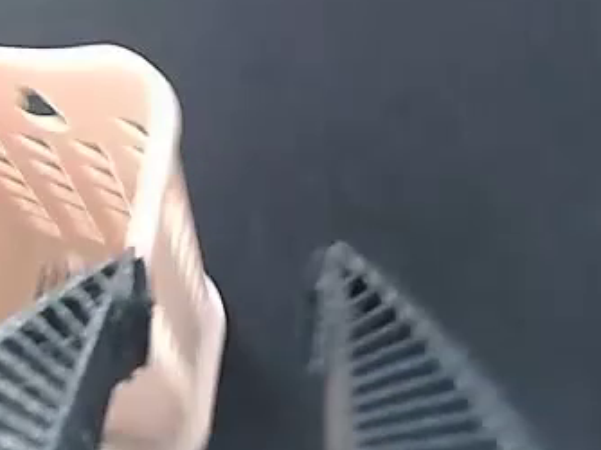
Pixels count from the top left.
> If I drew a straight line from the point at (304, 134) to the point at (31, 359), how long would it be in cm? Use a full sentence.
The straight-line distance between the point at (304, 134) and the point at (31, 359) is 25.5cm.
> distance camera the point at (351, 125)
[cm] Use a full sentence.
Relative to the camera, the point at (351, 125) sits at a depth of 35.0cm.
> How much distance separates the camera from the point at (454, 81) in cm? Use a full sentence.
Seen from the camera, the point at (454, 81) lies at a depth of 35.9cm.
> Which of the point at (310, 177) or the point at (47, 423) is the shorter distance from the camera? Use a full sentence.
Looking at the point at (310, 177) and the point at (47, 423), the camera sits closer to the point at (47, 423).
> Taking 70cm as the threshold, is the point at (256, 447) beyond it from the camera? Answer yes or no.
no
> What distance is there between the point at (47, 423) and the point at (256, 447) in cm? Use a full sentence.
Measured in 3D, the distance from the point at (47, 423) to the point at (256, 447) is 20.9cm.
